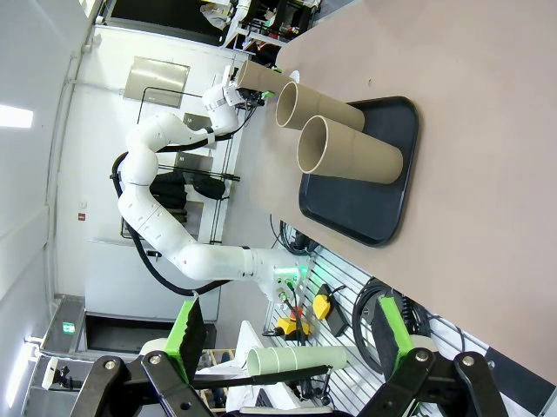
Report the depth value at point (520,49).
~28.3 cm

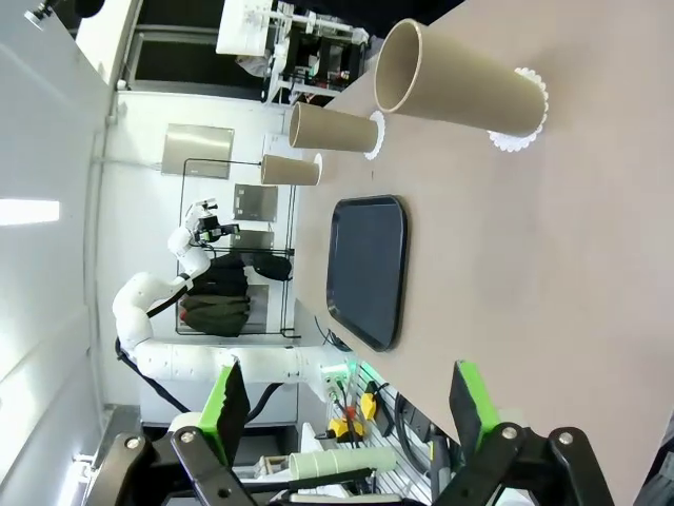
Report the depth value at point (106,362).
~409.1 cm

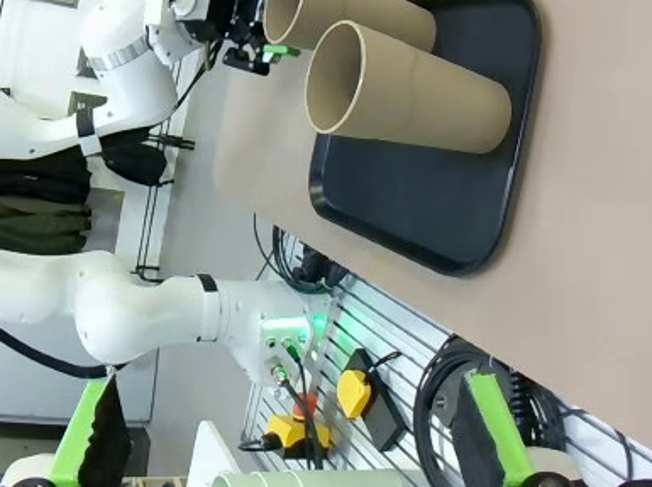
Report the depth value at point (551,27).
~46.2 cm

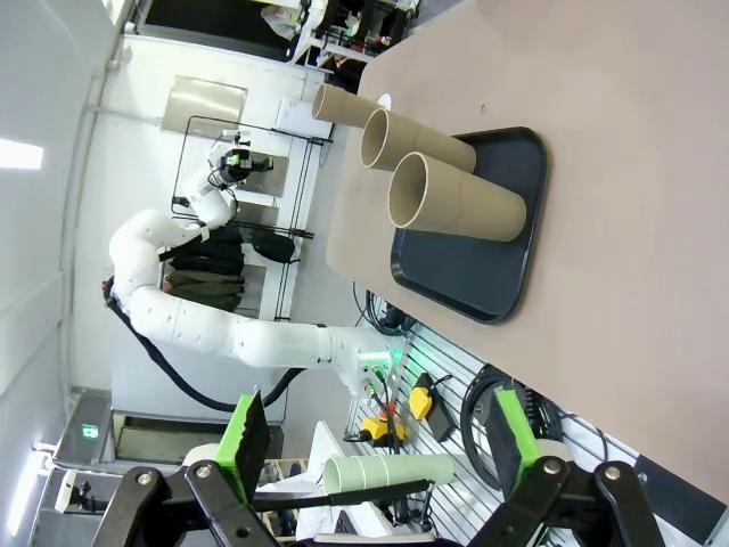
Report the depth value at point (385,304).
~106.2 cm

